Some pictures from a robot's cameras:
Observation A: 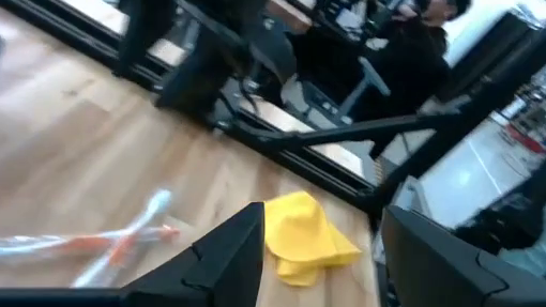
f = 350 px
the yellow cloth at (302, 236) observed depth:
45.8 cm
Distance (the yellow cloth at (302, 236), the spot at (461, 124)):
29.6 cm
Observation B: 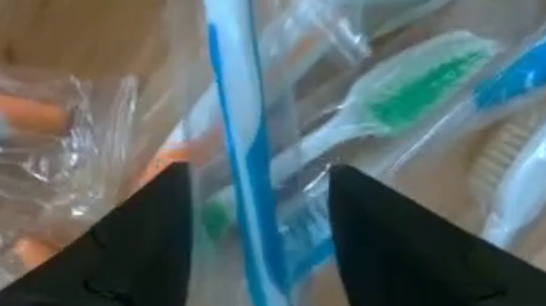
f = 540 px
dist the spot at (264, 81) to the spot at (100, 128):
3.6 cm
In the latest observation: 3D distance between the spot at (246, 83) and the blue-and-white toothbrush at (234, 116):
0.6 cm
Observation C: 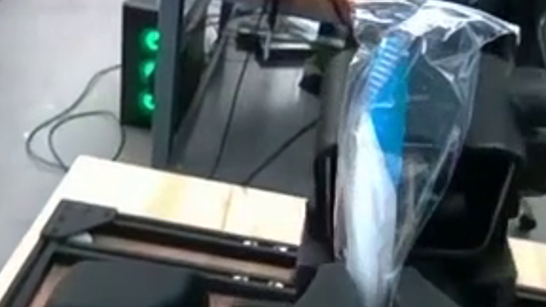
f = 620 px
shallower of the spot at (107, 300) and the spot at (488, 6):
The spot at (107, 300)
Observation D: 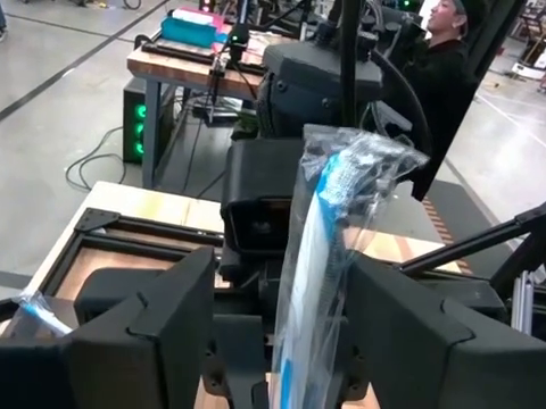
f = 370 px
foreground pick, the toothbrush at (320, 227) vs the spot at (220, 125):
The toothbrush at (320, 227)
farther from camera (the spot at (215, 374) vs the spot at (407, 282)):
The spot at (215, 374)
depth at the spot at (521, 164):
390.5 cm
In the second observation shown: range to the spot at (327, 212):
11.7 cm
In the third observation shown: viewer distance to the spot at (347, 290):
9.3 cm
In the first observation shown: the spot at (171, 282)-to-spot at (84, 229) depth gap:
28.3 cm
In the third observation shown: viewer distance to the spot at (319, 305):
8.8 cm
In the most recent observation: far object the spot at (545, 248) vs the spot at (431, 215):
The spot at (431, 215)
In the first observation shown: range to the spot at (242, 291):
7.8 cm
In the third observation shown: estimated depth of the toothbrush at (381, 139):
11.6 cm
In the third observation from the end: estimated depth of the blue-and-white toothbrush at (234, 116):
9.3 cm
